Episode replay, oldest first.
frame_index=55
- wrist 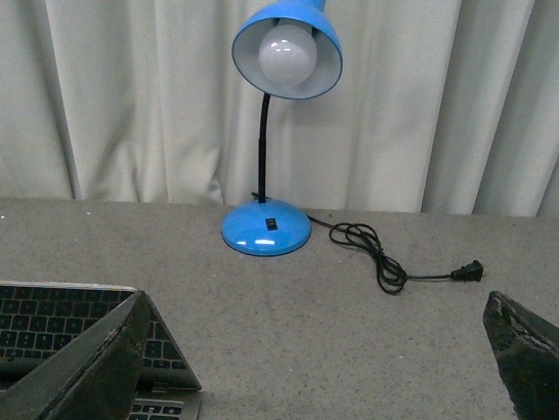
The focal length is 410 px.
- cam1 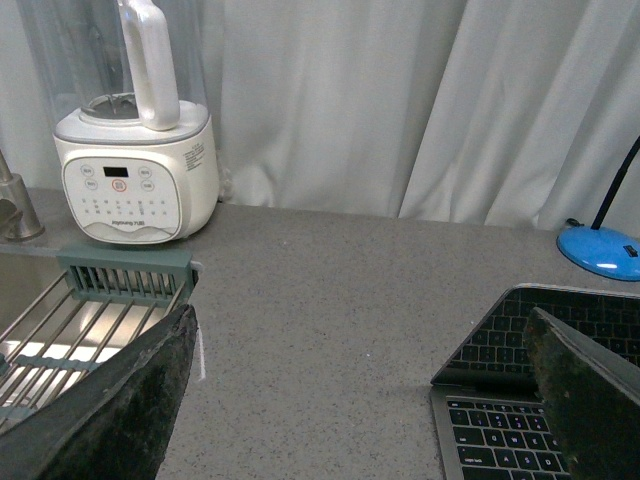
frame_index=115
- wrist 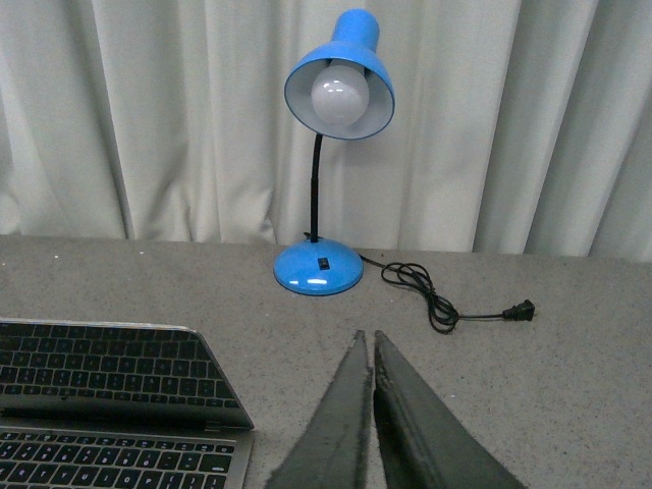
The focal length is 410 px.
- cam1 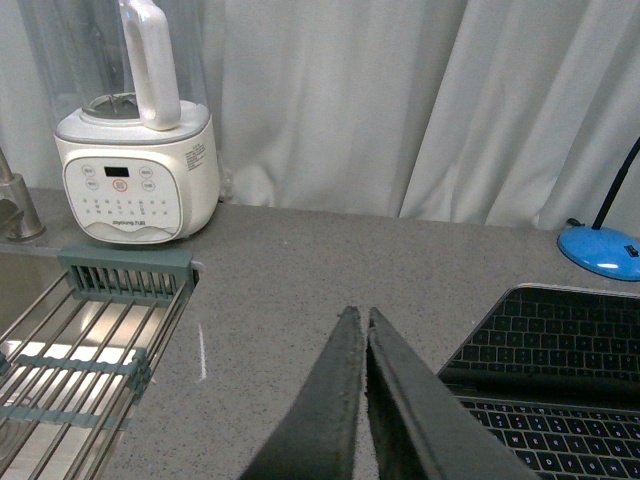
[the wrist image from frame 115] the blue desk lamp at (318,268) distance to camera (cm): 60.5
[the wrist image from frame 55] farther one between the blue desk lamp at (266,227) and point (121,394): blue desk lamp at (266,227)
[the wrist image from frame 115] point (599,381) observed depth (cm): 45.3
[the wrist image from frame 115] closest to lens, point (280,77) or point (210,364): point (210,364)
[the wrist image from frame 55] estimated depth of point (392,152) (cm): 66.1
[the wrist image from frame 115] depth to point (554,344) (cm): 50.4
